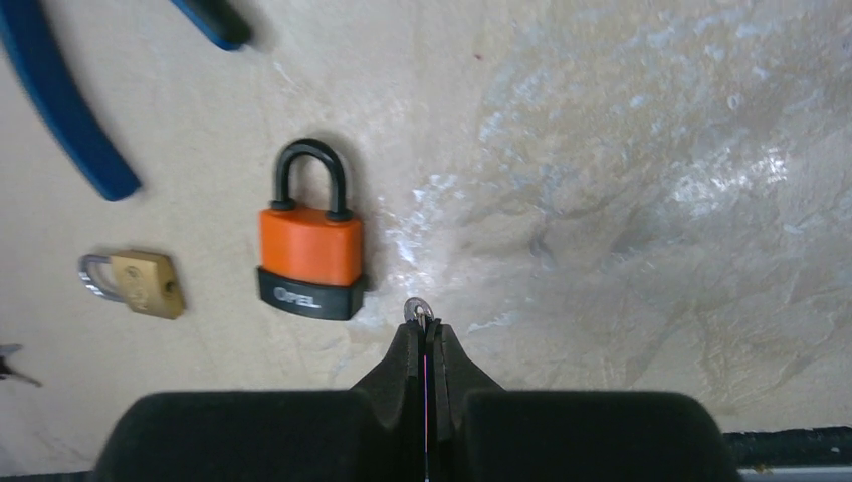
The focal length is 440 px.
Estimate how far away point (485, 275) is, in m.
0.178
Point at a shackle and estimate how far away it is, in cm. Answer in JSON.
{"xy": [308, 146], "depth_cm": 16.7}
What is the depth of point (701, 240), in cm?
14.7
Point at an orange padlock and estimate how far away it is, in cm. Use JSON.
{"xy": [311, 281], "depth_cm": 17.8}
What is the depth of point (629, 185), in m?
0.147
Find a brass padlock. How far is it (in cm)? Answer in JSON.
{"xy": [146, 290], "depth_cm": 23.0}
